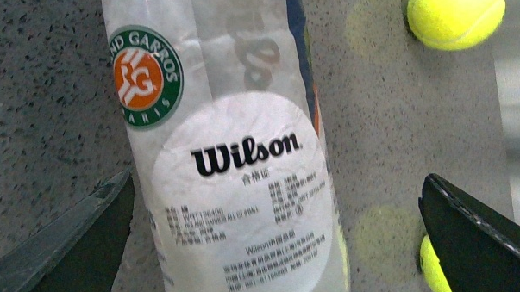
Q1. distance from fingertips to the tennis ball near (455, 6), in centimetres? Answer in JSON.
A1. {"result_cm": 22.4}

